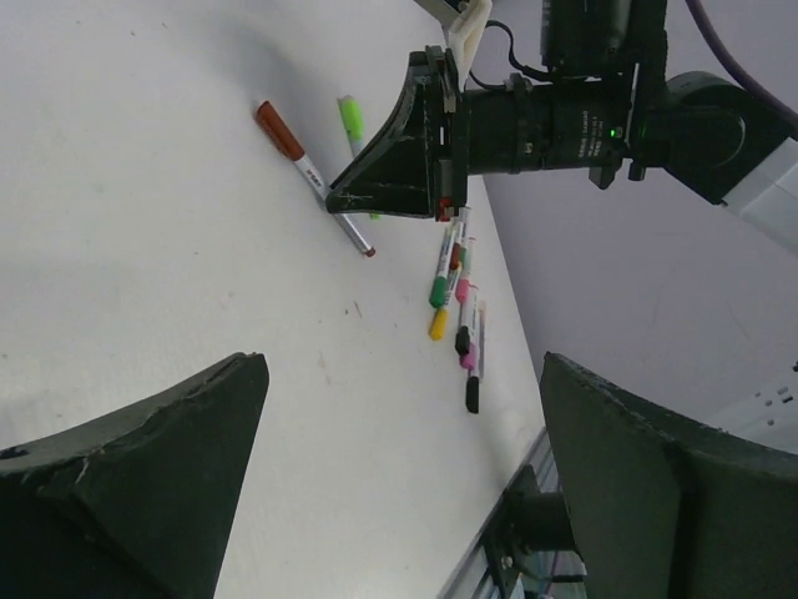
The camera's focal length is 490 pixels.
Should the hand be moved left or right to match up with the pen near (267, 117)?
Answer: left
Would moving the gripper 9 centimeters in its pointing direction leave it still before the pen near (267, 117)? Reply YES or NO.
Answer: YES.
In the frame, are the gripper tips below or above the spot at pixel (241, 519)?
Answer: Above.
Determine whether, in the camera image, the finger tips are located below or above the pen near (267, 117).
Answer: Below.
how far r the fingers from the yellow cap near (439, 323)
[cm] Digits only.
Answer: 35.0
